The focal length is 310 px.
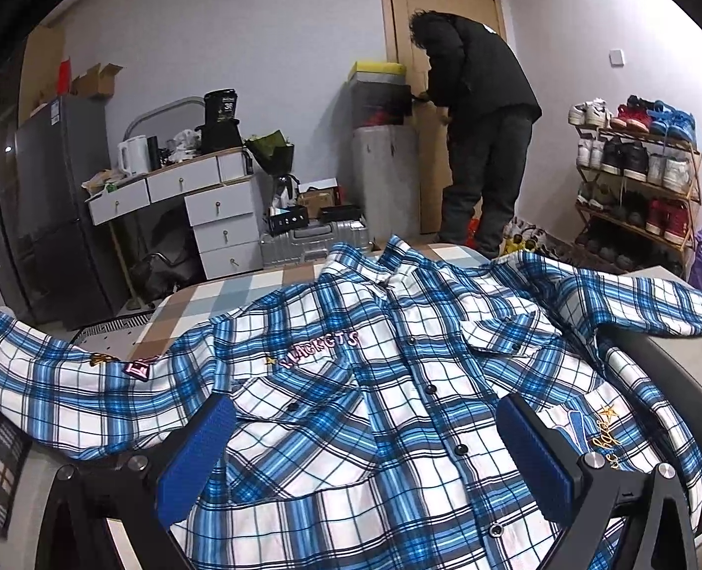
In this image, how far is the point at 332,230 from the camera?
1.22m

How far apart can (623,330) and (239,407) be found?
1.433 feet

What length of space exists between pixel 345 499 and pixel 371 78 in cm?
151.2

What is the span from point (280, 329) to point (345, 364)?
110 mm

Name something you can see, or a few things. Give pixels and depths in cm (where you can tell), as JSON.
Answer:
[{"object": "suitcase", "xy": [311, 243], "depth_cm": 123.5}, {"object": "fridge", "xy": [61, 209]}, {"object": "shoe rack", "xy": [639, 184]}]

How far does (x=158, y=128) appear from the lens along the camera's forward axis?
137.5 centimetres

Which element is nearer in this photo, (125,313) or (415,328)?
(415,328)

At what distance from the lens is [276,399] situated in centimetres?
28.8

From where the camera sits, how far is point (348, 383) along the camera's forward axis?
11.61 inches

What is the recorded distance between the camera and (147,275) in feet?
4.54

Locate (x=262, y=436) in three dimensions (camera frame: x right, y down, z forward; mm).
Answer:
(-82, 137, 249)

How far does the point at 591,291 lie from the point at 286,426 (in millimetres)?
384

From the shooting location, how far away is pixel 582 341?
0.29 m

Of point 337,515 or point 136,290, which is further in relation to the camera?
point 136,290

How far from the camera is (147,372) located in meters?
0.28

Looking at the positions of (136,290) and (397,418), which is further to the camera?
(136,290)

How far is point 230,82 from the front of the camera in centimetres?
136.5

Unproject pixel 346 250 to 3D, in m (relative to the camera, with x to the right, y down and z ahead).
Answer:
(-0.007, -0.055, 0.490)
